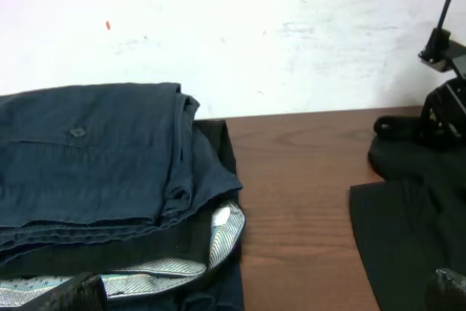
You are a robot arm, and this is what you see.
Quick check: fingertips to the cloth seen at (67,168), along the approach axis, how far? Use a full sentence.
The gripper's remaining advance to be level with the cloth seen at (67,168) is 0.191 m.
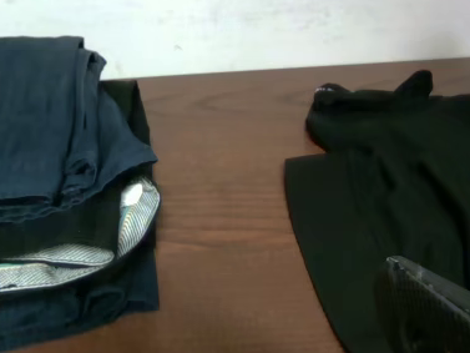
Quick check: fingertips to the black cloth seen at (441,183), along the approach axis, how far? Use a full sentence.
The gripper's remaining advance to be level with the black cloth seen at (441,183) is 0.235 m.
